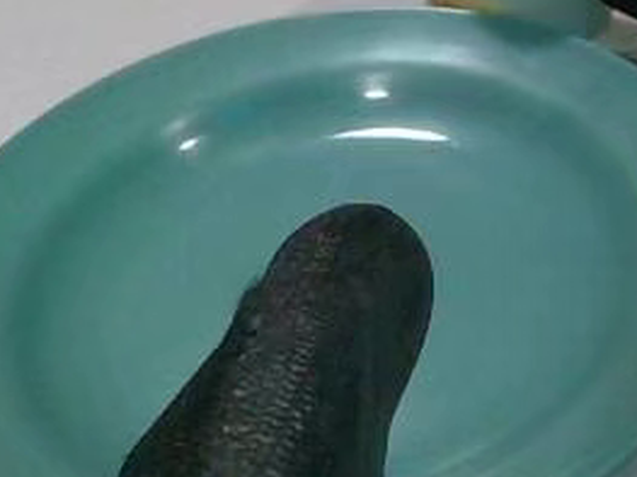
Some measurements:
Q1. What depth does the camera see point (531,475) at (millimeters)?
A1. 224 millimeters.

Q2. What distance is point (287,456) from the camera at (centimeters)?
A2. 6.3 centimeters.

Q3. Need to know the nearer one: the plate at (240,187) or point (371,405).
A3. Point (371,405).

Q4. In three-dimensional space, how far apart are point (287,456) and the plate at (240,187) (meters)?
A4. 0.270 meters.

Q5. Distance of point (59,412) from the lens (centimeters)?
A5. 26.2 centimeters.

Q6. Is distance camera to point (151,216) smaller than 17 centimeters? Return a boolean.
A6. False

